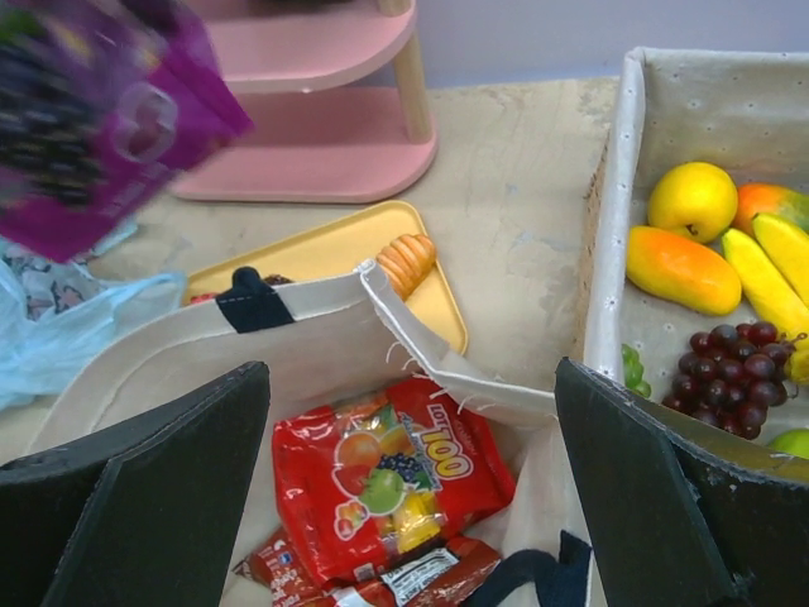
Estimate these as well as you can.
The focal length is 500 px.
In this image, the tote located at <333, 338> sits on the gripper's left.
Of the smooth yellow-orange oval fruit located at <670, 266> and the red snack packet located at <386, 473>, the manipulator's fingertips sit nearer to the red snack packet.
